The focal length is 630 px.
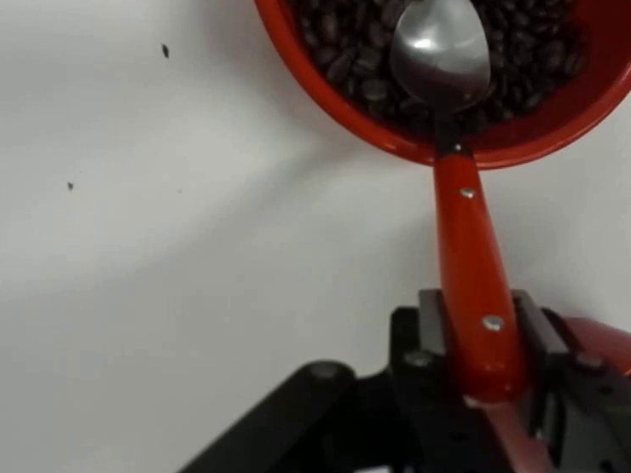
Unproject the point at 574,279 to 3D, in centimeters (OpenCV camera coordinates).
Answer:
(12.5, 2.1, 29.5)

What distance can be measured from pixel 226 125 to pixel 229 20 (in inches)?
1.69

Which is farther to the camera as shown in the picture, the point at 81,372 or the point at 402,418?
the point at 81,372

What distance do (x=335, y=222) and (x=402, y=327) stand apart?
134 millimetres

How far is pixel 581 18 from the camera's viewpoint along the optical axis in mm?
244

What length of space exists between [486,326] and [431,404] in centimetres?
4.1

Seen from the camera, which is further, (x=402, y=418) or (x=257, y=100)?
(x=257, y=100)

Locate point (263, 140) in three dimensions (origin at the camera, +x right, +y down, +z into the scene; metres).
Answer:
(-0.022, -0.041, 0.270)

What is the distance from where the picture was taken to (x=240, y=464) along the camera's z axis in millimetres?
94

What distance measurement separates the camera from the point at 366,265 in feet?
0.92

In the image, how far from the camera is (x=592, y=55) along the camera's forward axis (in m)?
0.24

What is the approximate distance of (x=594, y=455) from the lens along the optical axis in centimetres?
10.8

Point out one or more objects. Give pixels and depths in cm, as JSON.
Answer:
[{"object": "dark beans", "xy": [354, 49], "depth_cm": 23.7}]

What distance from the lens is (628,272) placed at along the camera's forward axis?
0.30 meters

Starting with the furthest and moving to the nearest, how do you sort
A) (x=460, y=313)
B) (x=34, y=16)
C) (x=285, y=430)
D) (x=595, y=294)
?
(x=595, y=294)
(x=34, y=16)
(x=460, y=313)
(x=285, y=430)

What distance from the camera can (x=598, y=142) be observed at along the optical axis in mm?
294

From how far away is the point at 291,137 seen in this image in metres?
0.27

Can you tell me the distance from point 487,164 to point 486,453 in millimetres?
153
